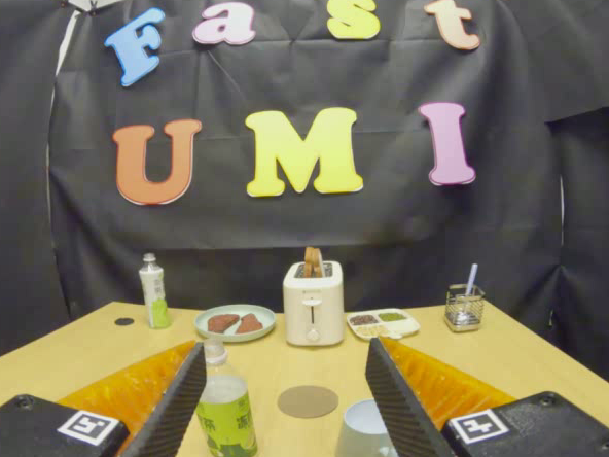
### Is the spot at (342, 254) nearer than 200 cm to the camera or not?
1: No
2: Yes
2

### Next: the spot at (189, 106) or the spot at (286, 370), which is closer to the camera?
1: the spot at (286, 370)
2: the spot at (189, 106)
1

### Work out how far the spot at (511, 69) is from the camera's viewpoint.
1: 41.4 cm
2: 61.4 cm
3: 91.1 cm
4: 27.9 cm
3

